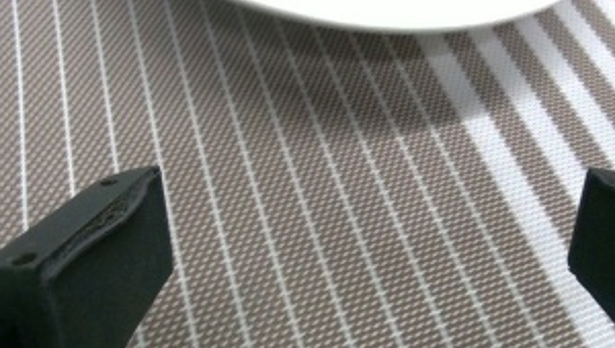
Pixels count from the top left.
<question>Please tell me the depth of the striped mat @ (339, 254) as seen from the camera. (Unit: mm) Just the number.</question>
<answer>128</answer>
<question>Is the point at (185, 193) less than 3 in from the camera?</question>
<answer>No</answer>
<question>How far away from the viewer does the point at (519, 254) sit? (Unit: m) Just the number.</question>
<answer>0.13</answer>
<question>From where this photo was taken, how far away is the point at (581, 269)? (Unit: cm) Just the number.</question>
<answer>9</answer>
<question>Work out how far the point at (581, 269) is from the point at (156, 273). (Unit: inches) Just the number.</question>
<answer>3</answer>
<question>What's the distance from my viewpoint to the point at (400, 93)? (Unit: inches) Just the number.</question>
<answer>6</answer>
